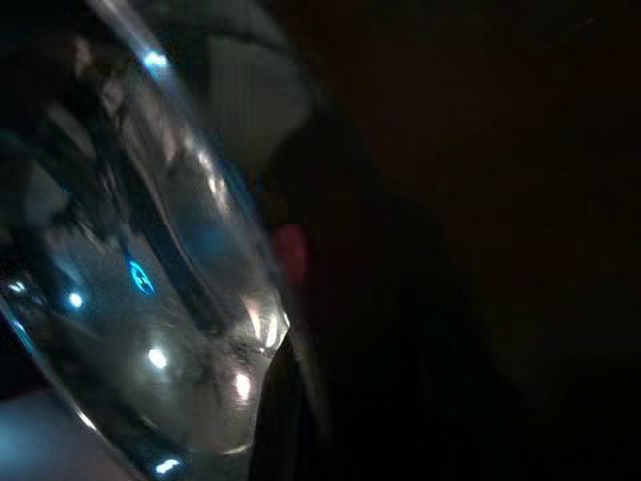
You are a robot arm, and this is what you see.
Which is nearer in depth, point <254, 356> or point <67, 320>?
point <254, 356>

Camera-to-point <242, 377> range? (in centimetres) A rough figure will do.
14

Point <206, 274> is it farther from camera than point <227, 465>? True or false?
False.

How much distance lies between point <138, 414> and point <67, 320>, point to point? (in centimetres) A rough figure will do.
6

Find the depth of point <112, 270>. (in centimetres) A rough figure will do.
17

What distance is point <138, 414> from the camera at? (in centimetres) A rough figure will do.
18

